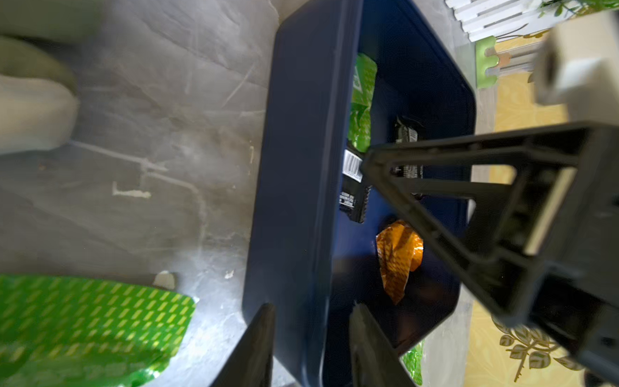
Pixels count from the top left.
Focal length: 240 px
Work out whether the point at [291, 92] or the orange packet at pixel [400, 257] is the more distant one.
orange packet at pixel [400, 257]
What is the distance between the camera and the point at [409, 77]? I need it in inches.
7.8
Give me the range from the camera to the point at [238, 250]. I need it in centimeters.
13.1
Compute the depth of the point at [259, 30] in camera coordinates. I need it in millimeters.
129
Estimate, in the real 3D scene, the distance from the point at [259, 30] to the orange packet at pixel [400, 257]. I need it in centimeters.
19.3
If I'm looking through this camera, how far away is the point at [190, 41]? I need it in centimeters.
10.6
